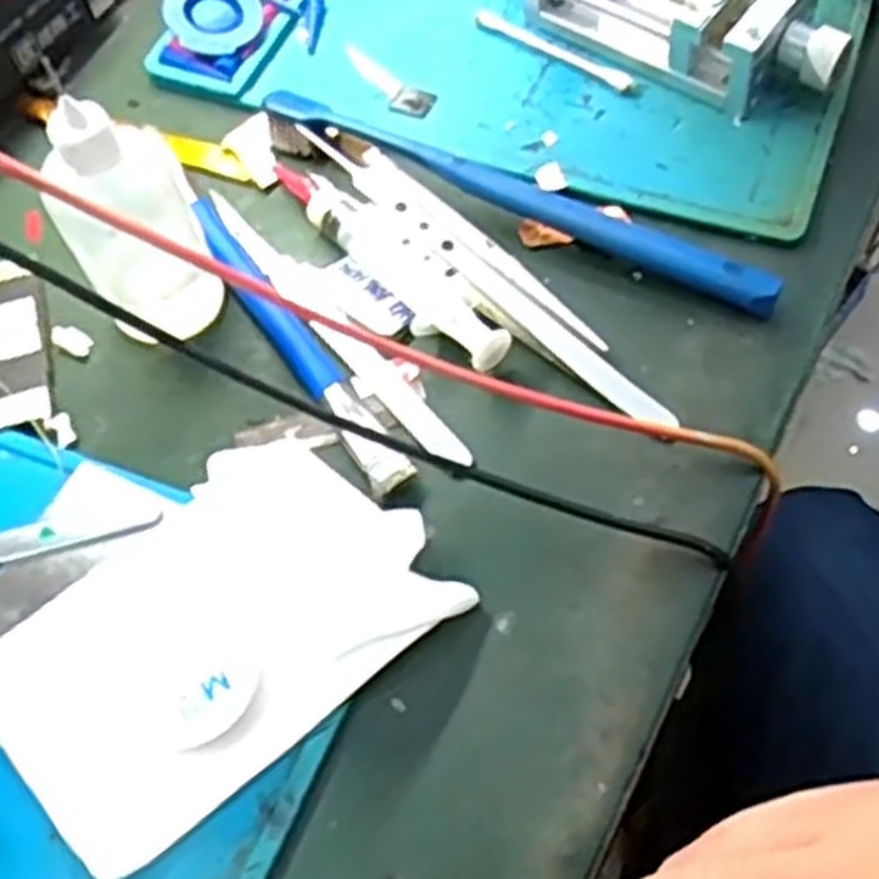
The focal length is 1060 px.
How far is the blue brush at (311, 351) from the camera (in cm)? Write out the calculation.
Opposite edges: (193, 201), (399, 487)
Actual size parallel to the image plane ≈ 10.9 cm
Apparent size = √((399 - 193)² + (487 - 201)²) = 352 px
Distance = focal length · actual size / apparent size = 1060 · 10.9 / 352 = 32.8 cm
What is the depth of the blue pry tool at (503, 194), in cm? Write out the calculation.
Opposite edges: (266, 96), (777, 301)
Actual size parallel to the image plane ≈ 18.4 cm
Apparent size = √((777 - 266)² + (301 - 96)²) = 551 px
Distance = focal length · actual size / apparent size = 1060 · 18.4 / 551 = 35.4 cm
